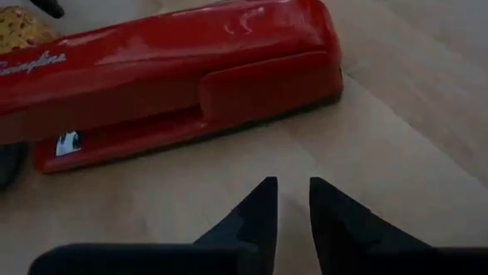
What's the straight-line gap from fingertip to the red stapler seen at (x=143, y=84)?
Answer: roughly 3.0 inches
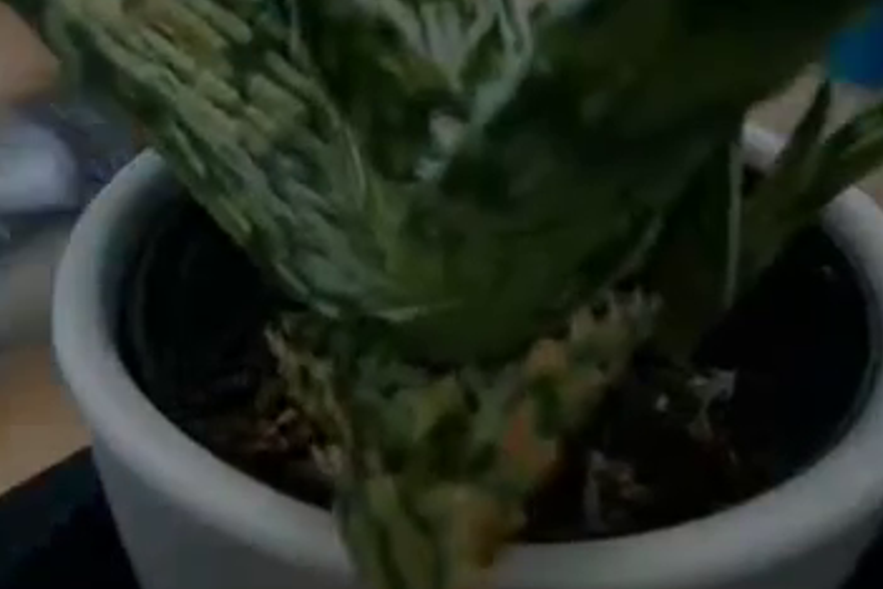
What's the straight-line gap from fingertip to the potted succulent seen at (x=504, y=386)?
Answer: roughly 2.2 inches
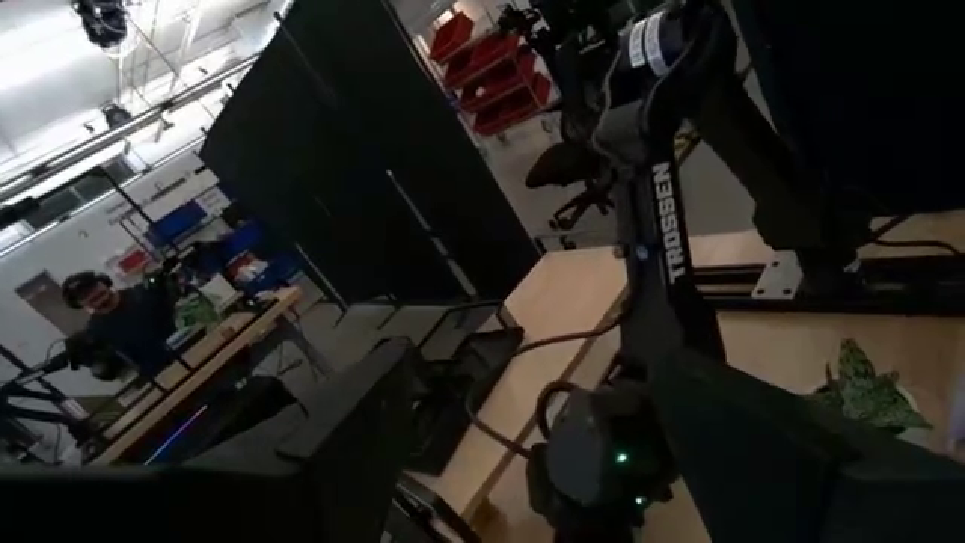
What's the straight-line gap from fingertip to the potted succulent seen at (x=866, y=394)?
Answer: roughly 15.4 inches
